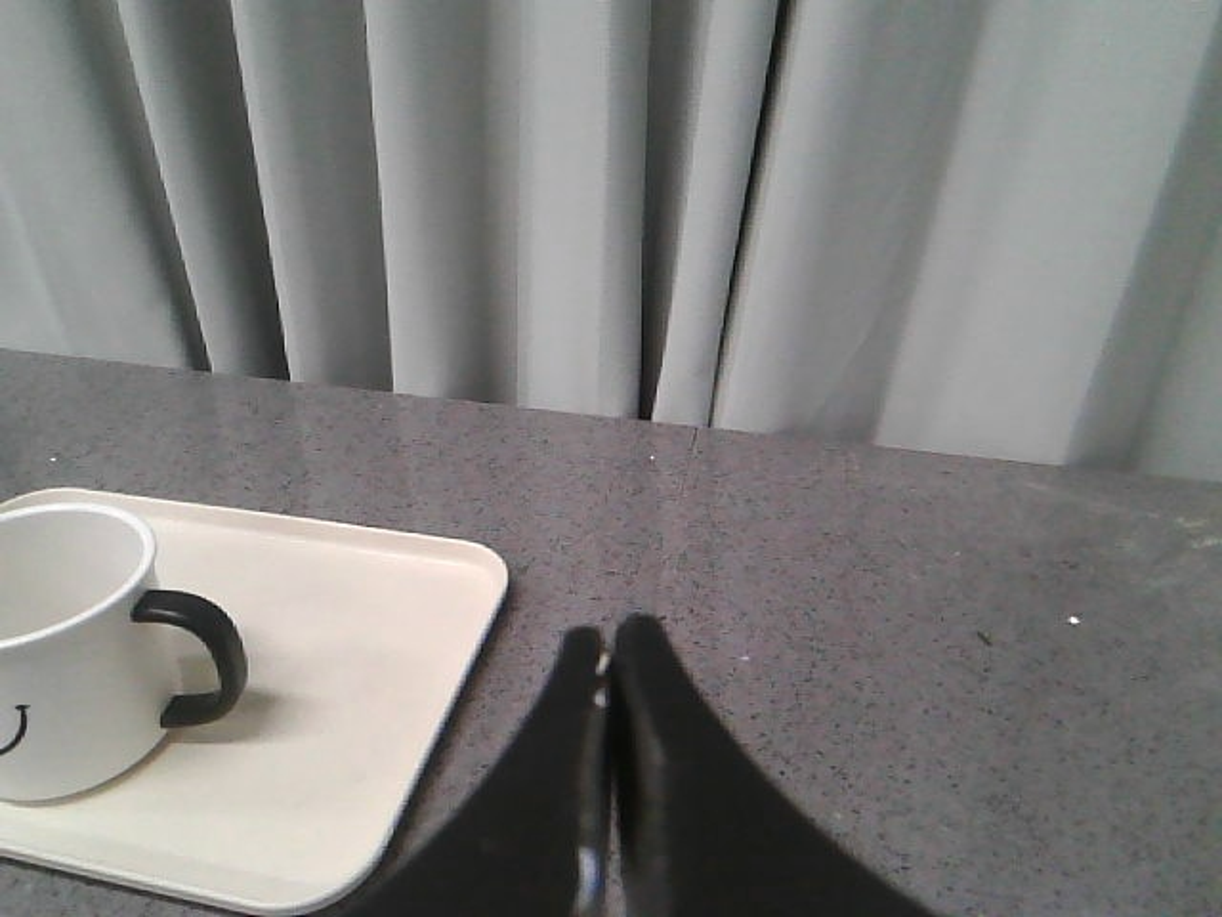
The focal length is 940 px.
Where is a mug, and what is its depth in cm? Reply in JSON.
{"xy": [69, 650], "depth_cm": 34.4}
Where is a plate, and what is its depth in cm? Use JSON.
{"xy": [363, 765], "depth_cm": 39.6}
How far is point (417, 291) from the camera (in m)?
0.664
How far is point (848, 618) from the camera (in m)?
0.492
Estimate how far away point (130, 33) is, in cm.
60.2
